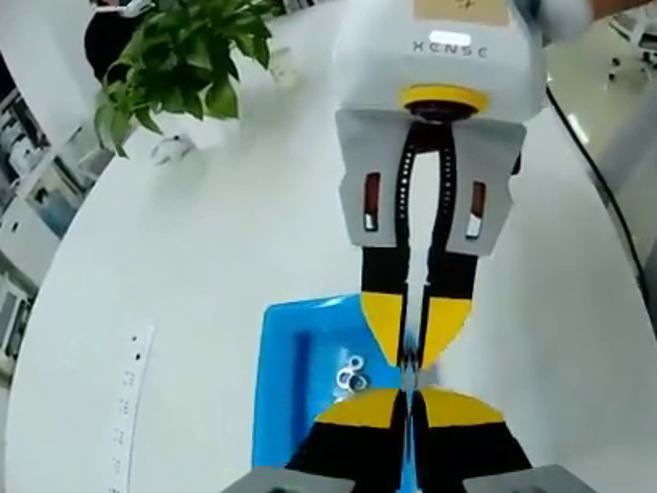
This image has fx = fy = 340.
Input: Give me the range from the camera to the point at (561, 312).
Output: About 0.25 metres from the camera.
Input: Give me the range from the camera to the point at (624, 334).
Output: About 0.21 metres from the camera.
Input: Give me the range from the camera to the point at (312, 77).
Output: About 0.71 metres from the camera.
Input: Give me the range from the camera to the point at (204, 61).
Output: About 0.43 metres from the camera.
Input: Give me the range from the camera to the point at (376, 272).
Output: About 0.16 metres from the camera.
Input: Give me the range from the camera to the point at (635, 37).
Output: About 1.04 metres from the camera.
